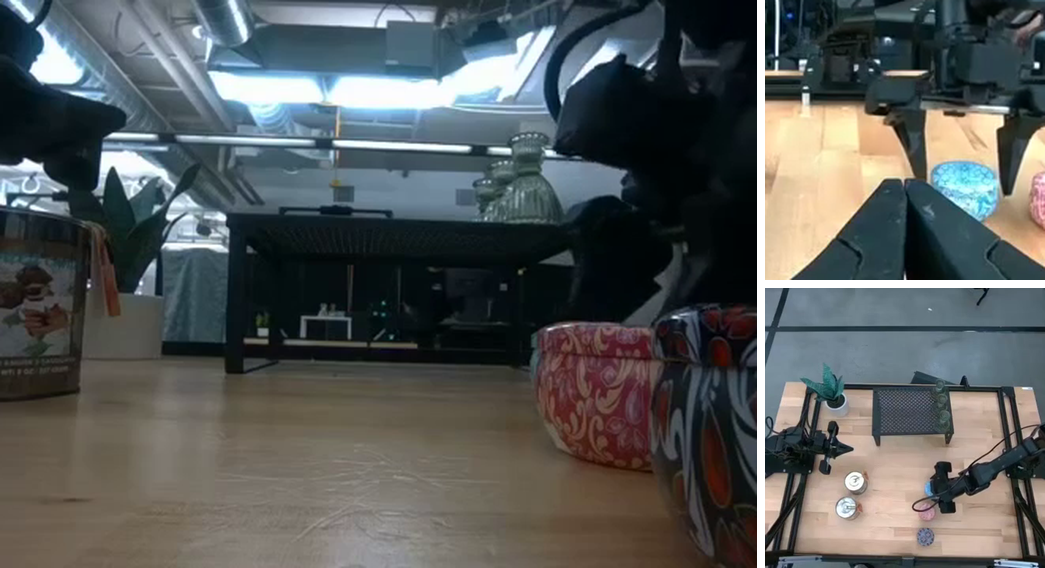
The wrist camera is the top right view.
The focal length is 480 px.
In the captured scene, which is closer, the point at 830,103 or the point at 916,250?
the point at 916,250

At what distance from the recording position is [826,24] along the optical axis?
699 millimetres

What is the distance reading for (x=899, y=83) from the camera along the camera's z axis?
0.447 metres

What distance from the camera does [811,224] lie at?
0.433 m

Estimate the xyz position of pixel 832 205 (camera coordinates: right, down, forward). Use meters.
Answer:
(-0.072, 0.063, 0.465)

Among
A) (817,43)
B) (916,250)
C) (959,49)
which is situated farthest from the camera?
(817,43)

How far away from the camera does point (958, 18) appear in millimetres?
467

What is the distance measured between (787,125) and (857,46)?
17.3 cm

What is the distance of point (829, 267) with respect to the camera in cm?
6.5

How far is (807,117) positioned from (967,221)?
619 mm

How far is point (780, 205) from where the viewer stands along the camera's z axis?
45.9cm

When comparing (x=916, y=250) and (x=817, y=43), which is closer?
(x=916, y=250)

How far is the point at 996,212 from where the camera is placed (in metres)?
0.471

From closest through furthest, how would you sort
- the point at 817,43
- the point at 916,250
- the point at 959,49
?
the point at 916,250 → the point at 959,49 → the point at 817,43

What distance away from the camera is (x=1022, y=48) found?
450 mm

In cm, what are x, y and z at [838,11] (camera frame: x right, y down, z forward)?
(-9.7, -18.5, 67.5)

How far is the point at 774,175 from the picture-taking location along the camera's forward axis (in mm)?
512

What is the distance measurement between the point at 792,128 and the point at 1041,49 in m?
0.439

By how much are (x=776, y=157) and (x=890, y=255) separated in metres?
0.504

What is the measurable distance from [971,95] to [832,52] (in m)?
0.333

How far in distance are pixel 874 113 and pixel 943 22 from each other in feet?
0.371

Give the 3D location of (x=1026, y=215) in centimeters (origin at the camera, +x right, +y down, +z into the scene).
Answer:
(11.3, 7.1, 47.1)
